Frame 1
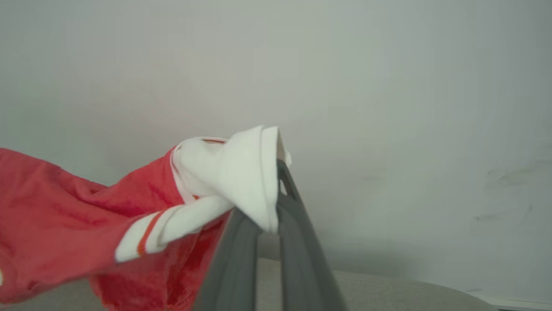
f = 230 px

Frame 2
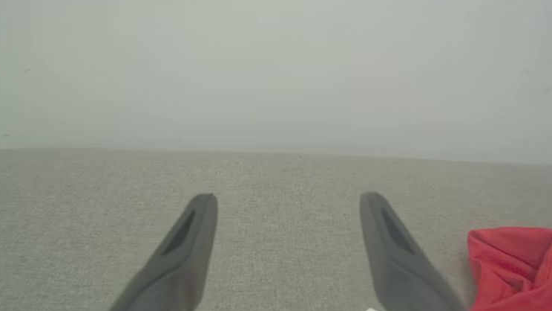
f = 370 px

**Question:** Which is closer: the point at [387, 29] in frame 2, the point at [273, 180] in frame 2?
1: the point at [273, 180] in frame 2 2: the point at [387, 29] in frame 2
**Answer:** 1

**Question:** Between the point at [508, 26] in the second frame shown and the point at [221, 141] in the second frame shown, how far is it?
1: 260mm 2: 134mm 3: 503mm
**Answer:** 3

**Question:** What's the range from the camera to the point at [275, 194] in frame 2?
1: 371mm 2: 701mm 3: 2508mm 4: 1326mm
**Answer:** 1

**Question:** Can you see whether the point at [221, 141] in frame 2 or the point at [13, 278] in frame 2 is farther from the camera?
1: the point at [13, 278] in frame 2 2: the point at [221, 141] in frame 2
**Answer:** 2

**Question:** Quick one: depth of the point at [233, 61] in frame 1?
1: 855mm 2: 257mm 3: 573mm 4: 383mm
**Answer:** 2

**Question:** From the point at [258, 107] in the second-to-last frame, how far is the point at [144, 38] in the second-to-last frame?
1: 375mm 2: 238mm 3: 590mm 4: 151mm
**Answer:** 4

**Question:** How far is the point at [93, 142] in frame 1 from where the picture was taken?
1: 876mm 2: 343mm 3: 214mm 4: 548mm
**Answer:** 2

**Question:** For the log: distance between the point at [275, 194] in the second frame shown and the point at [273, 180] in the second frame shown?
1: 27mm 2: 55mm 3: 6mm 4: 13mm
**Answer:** 1

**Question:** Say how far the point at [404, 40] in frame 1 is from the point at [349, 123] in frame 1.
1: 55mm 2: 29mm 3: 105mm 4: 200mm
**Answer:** 3

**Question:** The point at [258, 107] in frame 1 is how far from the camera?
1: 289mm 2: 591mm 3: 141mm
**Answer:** 1

